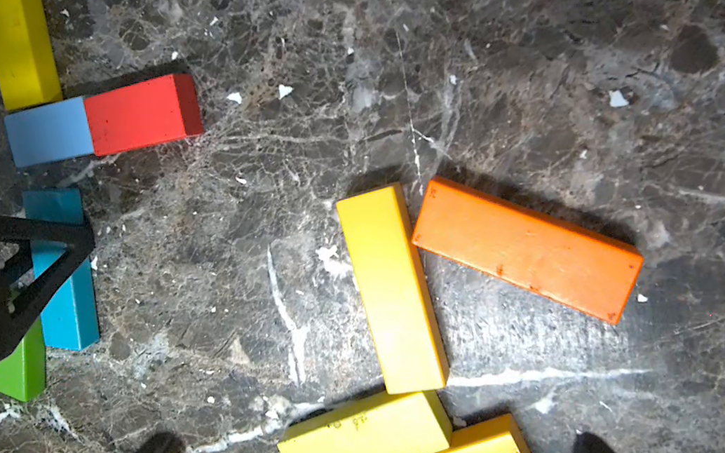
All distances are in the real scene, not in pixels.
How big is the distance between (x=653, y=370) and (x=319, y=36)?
0.20 m

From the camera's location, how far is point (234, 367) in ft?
0.90

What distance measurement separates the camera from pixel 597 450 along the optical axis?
3.48 inches

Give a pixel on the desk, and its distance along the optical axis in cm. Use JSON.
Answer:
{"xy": [723, 40], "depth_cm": 16.7}

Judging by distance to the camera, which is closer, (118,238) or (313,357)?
(313,357)

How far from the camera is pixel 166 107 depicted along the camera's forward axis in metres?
0.23

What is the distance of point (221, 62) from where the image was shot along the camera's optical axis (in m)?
0.23

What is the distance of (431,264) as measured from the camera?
22.4 cm

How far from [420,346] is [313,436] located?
76mm

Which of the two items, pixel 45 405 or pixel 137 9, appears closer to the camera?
pixel 137 9

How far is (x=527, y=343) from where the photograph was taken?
0.719 feet

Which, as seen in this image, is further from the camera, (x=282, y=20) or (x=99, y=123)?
(x=99, y=123)

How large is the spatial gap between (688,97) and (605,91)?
29 mm

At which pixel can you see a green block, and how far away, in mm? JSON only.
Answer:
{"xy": [19, 376], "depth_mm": 306}

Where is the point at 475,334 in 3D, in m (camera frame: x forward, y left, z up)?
(0.226, -0.053, -0.046)

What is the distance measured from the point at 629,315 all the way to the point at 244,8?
21.7 cm

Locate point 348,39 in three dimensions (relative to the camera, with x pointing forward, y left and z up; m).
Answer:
(0.210, 0.006, 0.080)

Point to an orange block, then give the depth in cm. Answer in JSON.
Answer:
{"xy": [529, 249], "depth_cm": 19.5}

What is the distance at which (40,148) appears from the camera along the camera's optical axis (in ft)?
0.86

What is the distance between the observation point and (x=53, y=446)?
1.102ft
